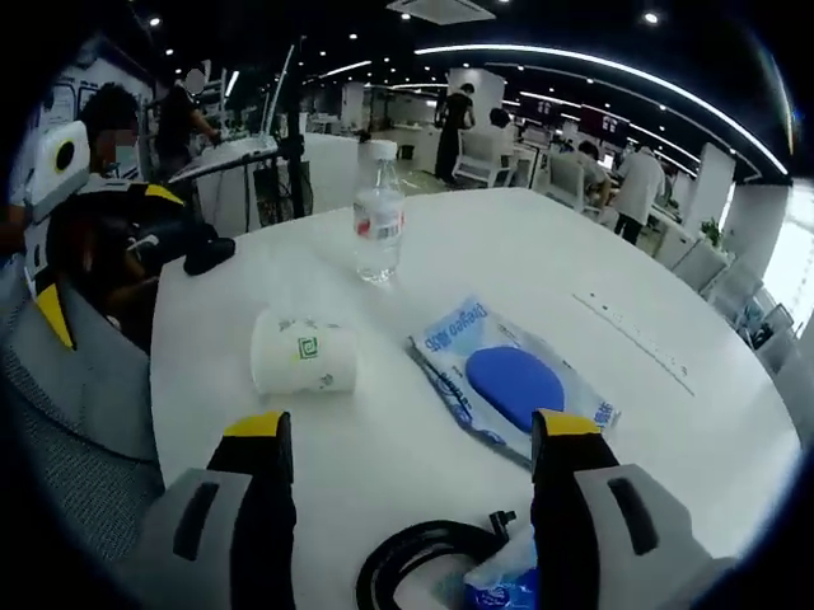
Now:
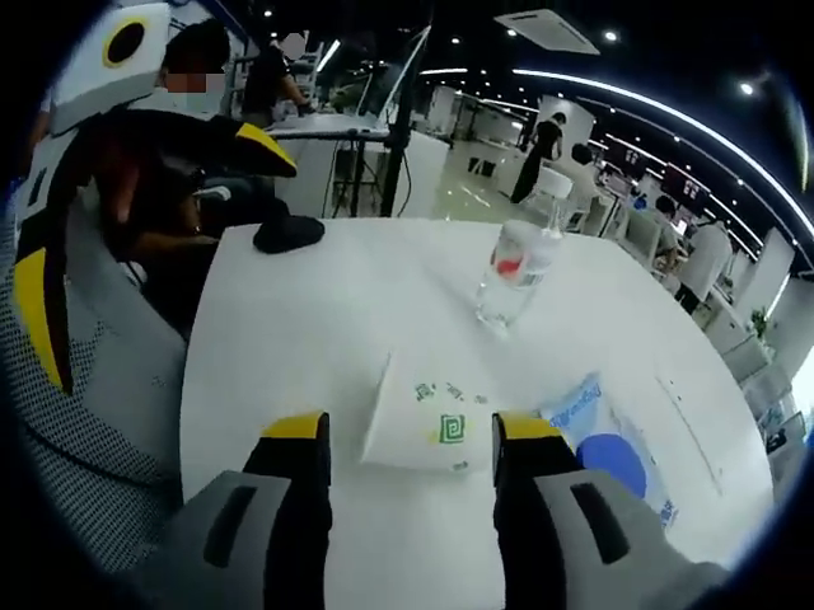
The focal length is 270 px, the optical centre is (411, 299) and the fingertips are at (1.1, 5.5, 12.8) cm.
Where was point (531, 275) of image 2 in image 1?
[384, 228]
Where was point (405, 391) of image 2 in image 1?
[271, 329]
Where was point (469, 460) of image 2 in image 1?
[333, 373]
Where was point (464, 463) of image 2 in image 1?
[329, 376]
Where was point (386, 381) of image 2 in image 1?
[258, 326]
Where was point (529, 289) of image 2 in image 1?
[391, 241]
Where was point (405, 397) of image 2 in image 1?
[271, 332]
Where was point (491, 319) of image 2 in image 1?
[373, 276]
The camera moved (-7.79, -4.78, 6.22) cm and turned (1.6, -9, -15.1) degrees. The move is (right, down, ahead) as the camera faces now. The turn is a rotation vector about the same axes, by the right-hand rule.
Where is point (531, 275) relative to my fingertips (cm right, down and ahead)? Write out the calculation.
Same point in image 1: (384, 228)
Lens distortion: too large to triangulate
Depth by eye ≈ 24.1 cm
Right of the camera ≈ 11.6 cm
Down from the camera ≈ -2.4 cm
Offset = (right, down, depth) − fingertips = (11.6, -2.4, 24.1) − (1.1, 5.5, 12.8) = (10.5, -7.9, 11.3) cm
Would closing now pinch that exact spot? no
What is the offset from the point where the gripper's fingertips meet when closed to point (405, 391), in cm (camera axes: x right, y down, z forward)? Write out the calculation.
Same point in image 1: (271, 329)
Lens distortion: too large to triangulate
Depth by eye ≈ 14.2 cm
Right of the camera ≈ -0.3 cm
Down from the camera ≈ 5.0 cm
Offset = (right, down, depth) − fingertips = (-0.3, 5.0, 14.2) − (1.1, 5.5, 12.8) = (-1.4, -0.5, 1.4) cm
Would closing now pinch that exact spot? maybe
